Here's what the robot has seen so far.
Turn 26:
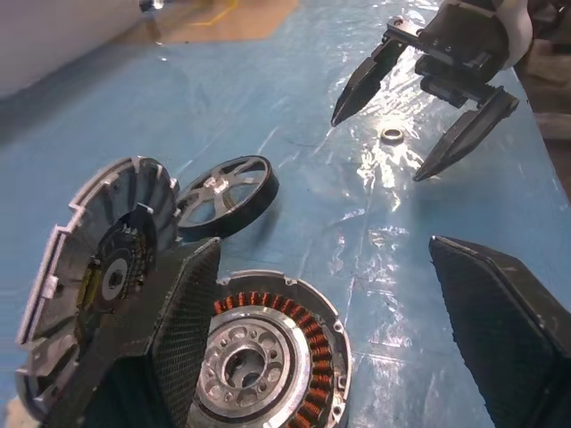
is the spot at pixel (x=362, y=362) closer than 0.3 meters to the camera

yep

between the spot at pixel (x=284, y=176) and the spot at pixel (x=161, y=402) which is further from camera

the spot at pixel (x=284, y=176)

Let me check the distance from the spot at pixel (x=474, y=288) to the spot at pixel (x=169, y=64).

around 0.600 meters

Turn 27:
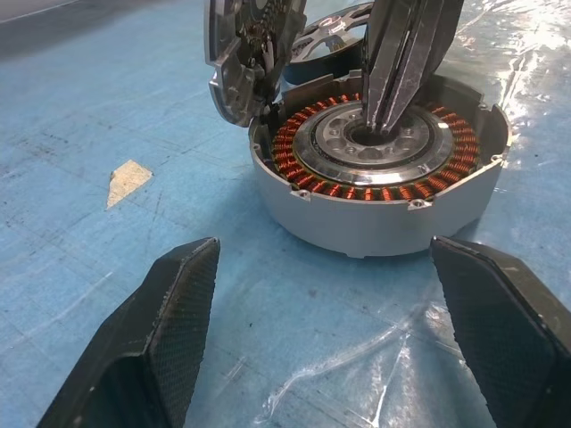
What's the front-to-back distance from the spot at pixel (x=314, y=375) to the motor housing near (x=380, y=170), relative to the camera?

around 0.021 meters

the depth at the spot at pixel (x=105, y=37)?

around 0.385 meters

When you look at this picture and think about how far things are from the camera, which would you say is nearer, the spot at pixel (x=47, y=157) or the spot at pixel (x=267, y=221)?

the spot at pixel (x=267, y=221)

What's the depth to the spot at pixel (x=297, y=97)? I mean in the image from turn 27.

around 0.159 meters

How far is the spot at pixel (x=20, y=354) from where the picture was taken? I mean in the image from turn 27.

around 0.114 meters

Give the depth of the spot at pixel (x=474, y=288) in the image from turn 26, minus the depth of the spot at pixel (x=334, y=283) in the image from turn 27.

-0.043 meters

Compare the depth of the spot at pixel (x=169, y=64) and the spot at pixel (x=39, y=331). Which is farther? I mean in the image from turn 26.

the spot at pixel (x=169, y=64)

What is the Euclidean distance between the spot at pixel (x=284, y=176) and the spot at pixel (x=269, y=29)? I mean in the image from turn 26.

around 0.449 meters

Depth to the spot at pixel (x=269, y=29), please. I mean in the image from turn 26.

around 0.630 meters

